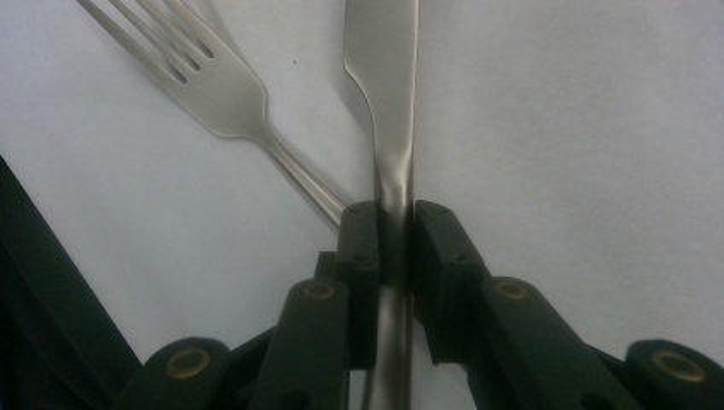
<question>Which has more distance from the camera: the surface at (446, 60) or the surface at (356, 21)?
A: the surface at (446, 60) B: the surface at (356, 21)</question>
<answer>A</answer>
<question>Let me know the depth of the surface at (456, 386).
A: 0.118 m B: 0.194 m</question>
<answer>A</answer>
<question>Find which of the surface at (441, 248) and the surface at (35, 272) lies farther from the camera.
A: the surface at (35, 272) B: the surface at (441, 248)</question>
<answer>A</answer>
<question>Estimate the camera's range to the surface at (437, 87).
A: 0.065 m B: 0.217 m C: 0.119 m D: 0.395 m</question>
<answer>C</answer>
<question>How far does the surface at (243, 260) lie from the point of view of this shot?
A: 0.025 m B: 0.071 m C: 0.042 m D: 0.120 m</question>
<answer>D</answer>
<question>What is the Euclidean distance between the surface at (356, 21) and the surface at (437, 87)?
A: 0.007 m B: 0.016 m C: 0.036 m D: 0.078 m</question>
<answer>C</answer>
